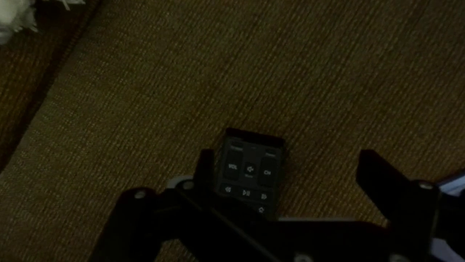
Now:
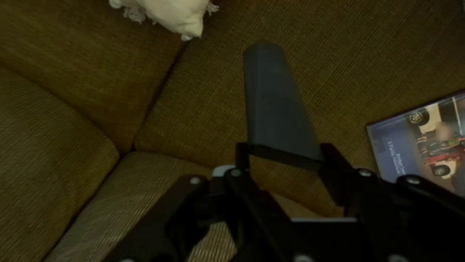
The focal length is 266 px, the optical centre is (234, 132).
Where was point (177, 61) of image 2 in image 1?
[43, 101]
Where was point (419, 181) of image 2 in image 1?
on the gripper
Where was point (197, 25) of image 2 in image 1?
out of view
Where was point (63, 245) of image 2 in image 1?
out of view
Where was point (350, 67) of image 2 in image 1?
[337, 83]
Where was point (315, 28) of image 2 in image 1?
[259, 21]
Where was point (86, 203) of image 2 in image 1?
out of view
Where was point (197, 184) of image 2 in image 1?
on the gripper
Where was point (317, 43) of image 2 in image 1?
[268, 45]
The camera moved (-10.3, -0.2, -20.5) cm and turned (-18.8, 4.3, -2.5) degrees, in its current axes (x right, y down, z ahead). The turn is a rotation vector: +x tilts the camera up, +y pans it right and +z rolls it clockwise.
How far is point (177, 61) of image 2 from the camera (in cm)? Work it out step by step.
Match in image 1: (43, 101)
Lens distortion: small
Corrected for the turn = (43, 101) rotated by (18.8, -4.3, 2.5) degrees = (-9, -11)
Disparity in x = -9 − 177 = -186 px
Pixels from centre = -9 − 234 = -243 px
Depth = (focal length × move right − pixels from centre × move ahead) / disparity = (266 × (-10.3) − (-243) × (-20.5)) / (-186) = (-2739.8 − 4981.5) / (-186) = -7721.3 / (-186) = 41.5 cm
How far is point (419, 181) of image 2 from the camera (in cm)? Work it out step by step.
Match in image 1: it moves with the camera, so can't triangulate
Depth by eye ≈ 11.6 cm
